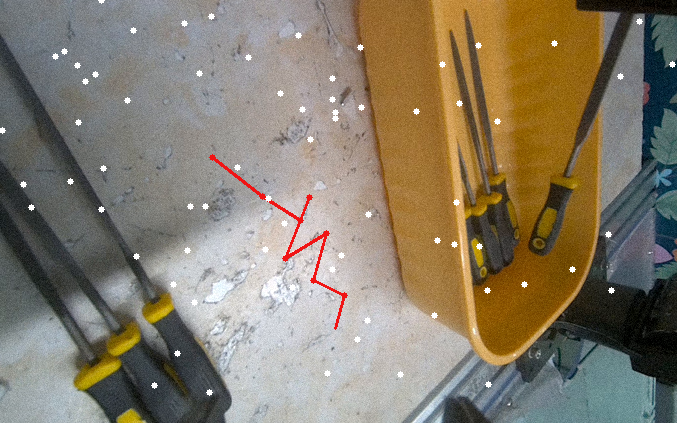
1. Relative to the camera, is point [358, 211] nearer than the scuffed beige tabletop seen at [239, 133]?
No
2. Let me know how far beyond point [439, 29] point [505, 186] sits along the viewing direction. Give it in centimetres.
About 13.3 centimetres
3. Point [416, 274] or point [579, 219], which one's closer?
Point [416, 274]
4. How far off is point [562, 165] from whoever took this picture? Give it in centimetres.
About 25.6 centimetres
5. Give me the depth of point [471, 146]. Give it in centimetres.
About 25.9 centimetres
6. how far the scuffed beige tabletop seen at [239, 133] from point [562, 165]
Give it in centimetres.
About 24.0 centimetres
